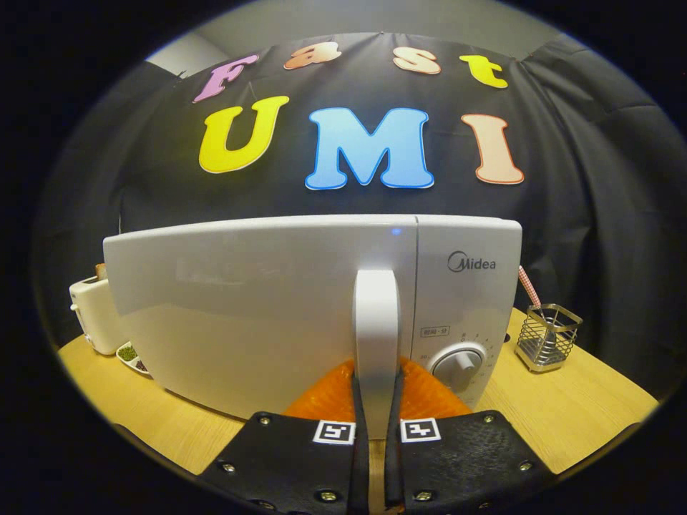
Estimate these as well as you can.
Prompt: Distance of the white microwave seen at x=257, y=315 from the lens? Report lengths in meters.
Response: 0.150m

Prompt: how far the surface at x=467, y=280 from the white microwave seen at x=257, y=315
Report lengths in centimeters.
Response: 13.9cm

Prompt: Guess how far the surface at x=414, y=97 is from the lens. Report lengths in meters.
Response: 0.545m

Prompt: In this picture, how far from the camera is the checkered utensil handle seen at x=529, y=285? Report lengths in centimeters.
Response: 30.3cm

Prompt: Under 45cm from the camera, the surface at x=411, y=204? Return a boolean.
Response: false

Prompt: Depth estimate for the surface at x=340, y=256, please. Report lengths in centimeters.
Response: 13.8cm

